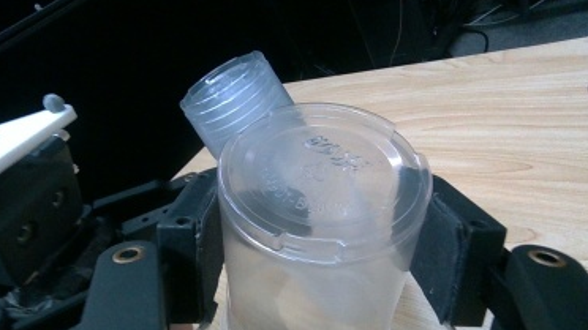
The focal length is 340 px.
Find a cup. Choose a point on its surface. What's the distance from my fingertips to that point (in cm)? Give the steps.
Where the fingertips would meet: at (306, 198), depth ≈ 11.2 cm
Cup: at (324, 177), depth ≈ 9.8 cm
Ahead = object depth - fingertip depth = 9.8 - 11.2 = -1.4 cm
Right of the fingertips ≈ 0.4 cm
Down from the fingertips ≈ -0.7 cm
Total distance = √(ahead² + right² + down²) = √((-1.4)² + 0.4² + (-0.7)²) = 1.6 cm
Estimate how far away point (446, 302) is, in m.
0.082
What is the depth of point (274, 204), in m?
0.091
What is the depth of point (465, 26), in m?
1.694
